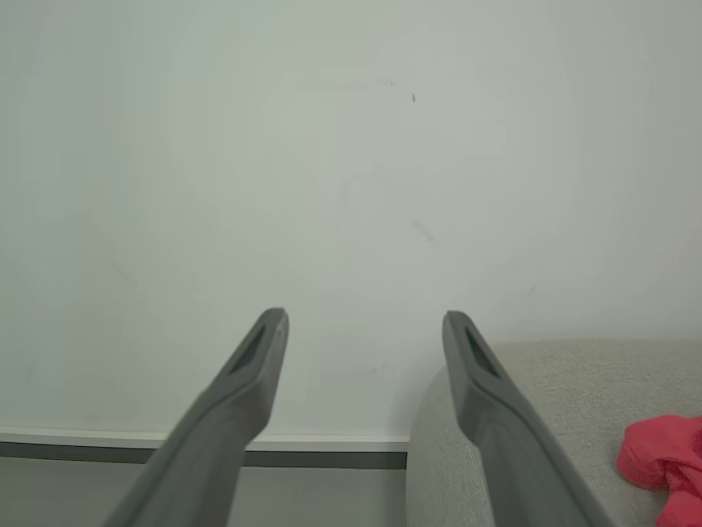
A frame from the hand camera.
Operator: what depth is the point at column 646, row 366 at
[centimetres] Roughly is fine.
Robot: 35 cm
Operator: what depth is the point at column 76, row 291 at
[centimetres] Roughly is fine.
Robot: 59 cm
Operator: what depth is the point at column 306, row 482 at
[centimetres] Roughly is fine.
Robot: 66 cm
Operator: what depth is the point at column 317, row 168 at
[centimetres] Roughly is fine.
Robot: 51 cm
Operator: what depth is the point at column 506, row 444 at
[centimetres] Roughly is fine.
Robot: 7 cm
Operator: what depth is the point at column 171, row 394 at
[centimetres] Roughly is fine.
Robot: 65 cm
